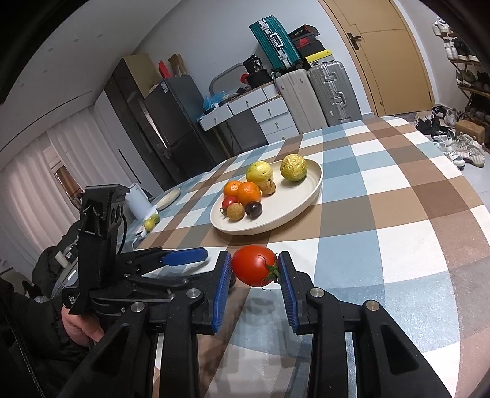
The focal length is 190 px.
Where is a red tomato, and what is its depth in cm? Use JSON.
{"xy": [254, 269], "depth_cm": 11.5}
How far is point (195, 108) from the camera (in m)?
2.274
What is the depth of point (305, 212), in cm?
26.3
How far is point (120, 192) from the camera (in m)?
0.139
